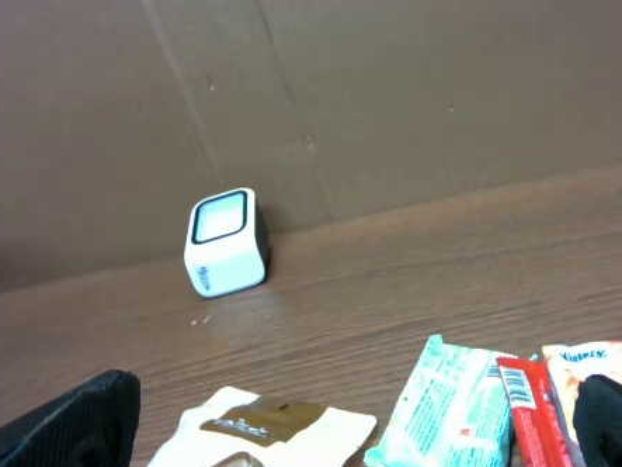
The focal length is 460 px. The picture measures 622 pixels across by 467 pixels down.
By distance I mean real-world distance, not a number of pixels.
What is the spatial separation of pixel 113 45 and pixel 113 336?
0.37 meters

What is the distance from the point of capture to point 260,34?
56.5cm

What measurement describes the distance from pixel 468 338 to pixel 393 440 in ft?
0.42

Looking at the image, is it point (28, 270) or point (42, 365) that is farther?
point (28, 270)

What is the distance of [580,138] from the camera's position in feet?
1.74

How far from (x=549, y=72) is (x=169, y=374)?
0.53 meters

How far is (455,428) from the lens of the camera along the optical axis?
267 mm

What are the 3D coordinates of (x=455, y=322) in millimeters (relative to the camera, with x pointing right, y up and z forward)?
(124, -76, 380)

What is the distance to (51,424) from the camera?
7.4 cm

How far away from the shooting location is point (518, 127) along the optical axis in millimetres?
543

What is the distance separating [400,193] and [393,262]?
0.15 meters

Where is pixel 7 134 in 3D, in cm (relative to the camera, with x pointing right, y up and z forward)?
(-45.1, 14.9, 72.9)

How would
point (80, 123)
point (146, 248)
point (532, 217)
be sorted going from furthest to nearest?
1. point (146, 248)
2. point (80, 123)
3. point (532, 217)

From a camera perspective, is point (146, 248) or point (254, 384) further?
point (146, 248)

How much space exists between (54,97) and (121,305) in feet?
1.02

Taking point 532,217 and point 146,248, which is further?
point 146,248

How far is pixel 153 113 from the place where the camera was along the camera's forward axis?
0.65 m

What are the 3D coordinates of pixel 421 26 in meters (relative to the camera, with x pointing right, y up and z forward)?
(0.130, 0.241, 0.515)

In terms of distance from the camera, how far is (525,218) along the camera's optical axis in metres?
0.49

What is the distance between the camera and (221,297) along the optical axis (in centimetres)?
56.7

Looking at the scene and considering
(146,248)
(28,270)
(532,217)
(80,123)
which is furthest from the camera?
(28,270)

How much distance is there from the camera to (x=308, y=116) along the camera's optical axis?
60.1cm

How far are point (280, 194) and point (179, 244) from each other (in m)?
0.20
